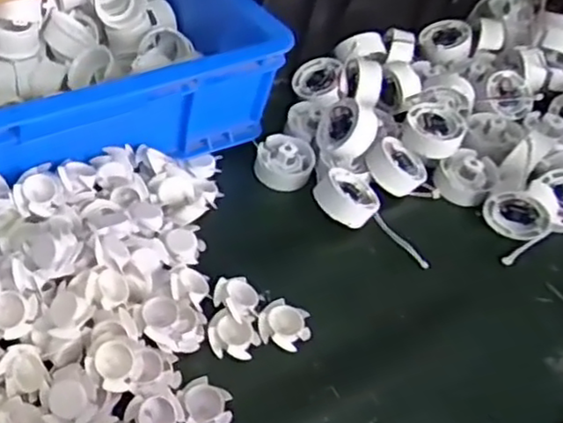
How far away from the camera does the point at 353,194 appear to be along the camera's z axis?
23.90 inches

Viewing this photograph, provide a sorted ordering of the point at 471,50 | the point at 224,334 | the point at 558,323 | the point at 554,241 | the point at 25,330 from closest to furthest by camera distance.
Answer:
the point at 25,330
the point at 224,334
the point at 558,323
the point at 554,241
the point at 471,50

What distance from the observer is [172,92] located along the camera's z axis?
54.8 centimetres

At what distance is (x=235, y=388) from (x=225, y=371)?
0.01m

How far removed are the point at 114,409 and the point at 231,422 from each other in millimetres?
85

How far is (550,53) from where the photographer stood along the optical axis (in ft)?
2.61

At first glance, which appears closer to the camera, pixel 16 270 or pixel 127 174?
pixel 16 270

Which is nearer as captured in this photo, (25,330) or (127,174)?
(25,330)

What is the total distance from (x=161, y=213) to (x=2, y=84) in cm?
21.1

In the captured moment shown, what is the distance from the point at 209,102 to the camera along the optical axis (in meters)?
0.67

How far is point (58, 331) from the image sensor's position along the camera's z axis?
0.45m

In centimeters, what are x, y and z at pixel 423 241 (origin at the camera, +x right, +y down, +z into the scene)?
(11.8, 2.6, 62.0)

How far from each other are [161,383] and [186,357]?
1.70 inches

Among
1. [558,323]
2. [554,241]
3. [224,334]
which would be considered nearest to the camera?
[224,334]

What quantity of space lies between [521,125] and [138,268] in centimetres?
42.8

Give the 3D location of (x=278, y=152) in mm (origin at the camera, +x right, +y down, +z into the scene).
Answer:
(-7, -57, 638)

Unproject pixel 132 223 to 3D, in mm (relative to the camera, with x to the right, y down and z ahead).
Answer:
(-126, 10, 535)

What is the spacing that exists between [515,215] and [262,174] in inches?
8.82

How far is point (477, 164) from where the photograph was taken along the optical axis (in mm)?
670

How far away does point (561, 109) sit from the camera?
745 millimetres

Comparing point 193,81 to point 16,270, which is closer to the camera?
point 16,270

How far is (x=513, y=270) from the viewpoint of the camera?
0.64 metres

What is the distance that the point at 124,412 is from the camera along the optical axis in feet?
1.47
